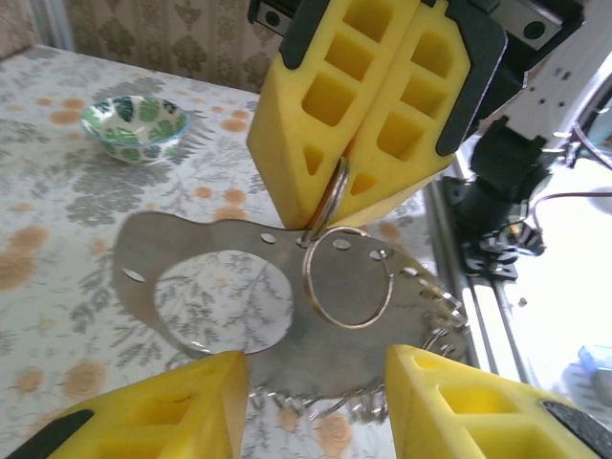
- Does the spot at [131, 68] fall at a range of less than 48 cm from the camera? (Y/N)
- N.
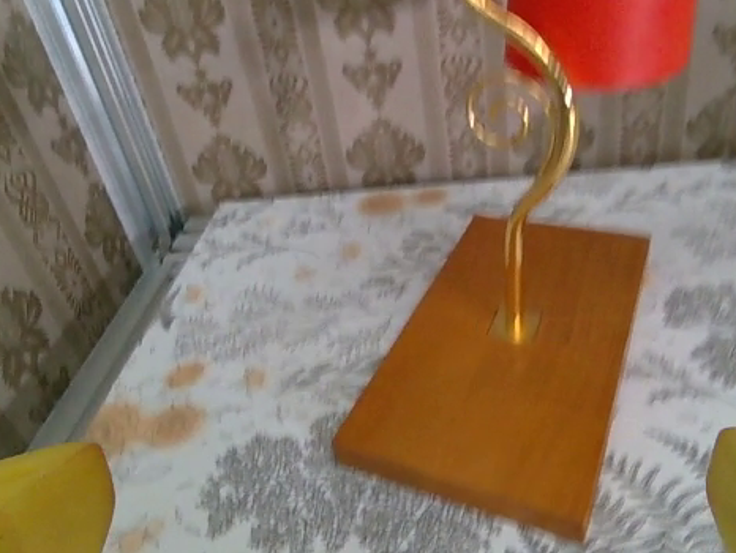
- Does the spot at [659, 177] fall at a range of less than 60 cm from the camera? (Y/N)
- Y.
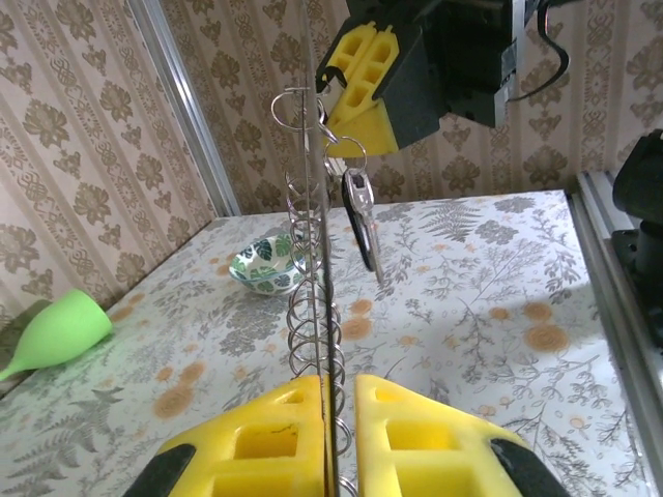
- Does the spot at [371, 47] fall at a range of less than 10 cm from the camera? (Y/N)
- N.
